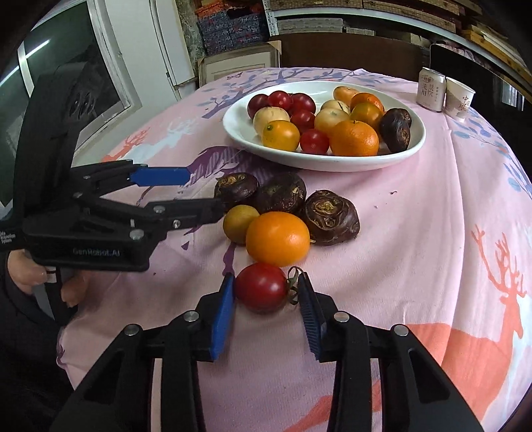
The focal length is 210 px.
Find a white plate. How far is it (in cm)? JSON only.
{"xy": [237, 122], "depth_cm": 24.3}
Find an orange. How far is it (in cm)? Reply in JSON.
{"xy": [278, 237], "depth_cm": 12.0}
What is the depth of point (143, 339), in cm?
6.2
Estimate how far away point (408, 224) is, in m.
0.136
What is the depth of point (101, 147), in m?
0.847
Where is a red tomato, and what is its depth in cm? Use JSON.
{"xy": [261, 285], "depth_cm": 10.7}
